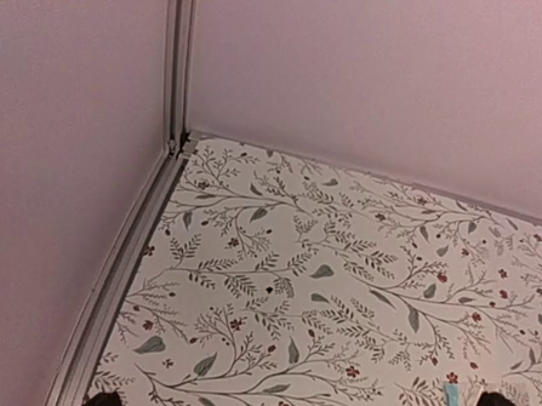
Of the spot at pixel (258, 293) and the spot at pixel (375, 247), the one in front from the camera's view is the spot at pixel (258, 293).
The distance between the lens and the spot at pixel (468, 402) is 40.8 centimeters.
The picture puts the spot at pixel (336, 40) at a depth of 53.5 centimeters.
